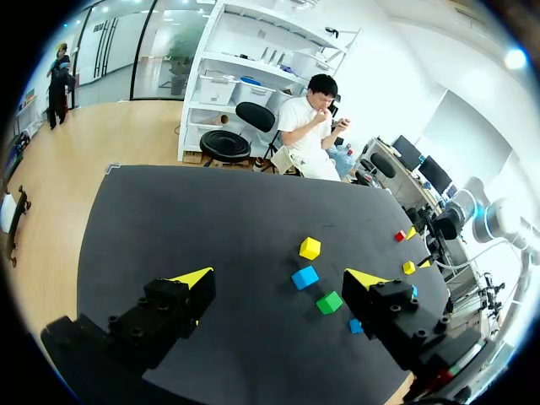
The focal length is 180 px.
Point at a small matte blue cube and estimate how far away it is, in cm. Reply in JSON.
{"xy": [305, 278], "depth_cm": 27.9}
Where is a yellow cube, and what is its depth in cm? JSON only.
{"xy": [310, 248], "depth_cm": 32.9}
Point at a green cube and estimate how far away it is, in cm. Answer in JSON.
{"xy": [329, 304], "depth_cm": 25.9}
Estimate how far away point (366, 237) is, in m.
0.48
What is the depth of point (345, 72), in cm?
164.9
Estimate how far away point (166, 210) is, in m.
0.29
